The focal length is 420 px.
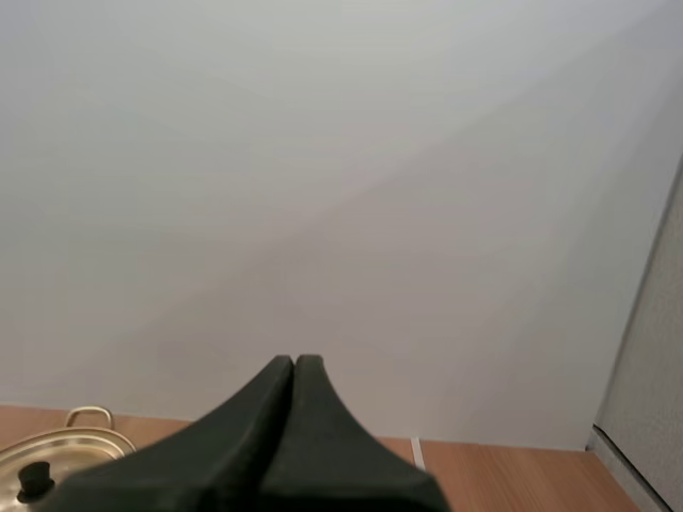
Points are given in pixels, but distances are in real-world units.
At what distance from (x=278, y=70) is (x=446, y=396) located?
47.3 centimetres

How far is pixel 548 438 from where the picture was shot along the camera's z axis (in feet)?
1.984

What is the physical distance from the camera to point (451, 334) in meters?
0.552

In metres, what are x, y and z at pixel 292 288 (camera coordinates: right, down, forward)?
(-0.065, 0.036, 0.529)

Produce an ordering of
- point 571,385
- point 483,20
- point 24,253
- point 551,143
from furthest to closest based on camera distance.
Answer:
point 571,385 > point 24,253 > point 551,143 > point 483,20

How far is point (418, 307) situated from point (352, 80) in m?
0.287

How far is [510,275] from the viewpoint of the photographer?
0.528m

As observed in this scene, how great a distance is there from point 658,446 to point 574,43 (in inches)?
19.13

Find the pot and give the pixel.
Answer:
(48, 462)

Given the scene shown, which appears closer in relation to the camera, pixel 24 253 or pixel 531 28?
pixel 531 28

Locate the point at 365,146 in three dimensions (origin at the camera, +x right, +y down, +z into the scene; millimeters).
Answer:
(25, -131, 477)

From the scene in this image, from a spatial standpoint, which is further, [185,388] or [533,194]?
[185,388]

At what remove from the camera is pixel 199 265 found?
0.520 meters

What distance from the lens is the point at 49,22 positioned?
435 millimetres

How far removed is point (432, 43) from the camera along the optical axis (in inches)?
17.54

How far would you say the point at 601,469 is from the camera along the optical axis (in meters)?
0.573

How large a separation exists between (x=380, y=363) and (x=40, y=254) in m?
0.460

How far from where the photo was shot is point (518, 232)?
0.511 meters
